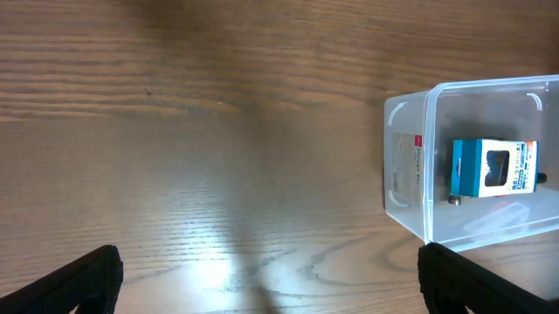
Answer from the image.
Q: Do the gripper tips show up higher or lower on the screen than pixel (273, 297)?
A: In the picture, the gripper tips appear higher than pixel (273, 297).
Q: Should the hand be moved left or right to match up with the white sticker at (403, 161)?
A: Relative to my fingers, the white sticker at (403, 161) is on my right.
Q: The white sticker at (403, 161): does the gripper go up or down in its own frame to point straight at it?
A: For pointing at the white sticker at (403, 161), the required vertical shift in the gripper frame is down.
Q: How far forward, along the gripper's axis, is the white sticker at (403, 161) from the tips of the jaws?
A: For the fingertips to be even with the white sticker at (403, 161), the arm must advance 233 mm.
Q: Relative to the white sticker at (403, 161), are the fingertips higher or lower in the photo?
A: In the photo, the fingertips appear lower than the white sticker at (403, 161).
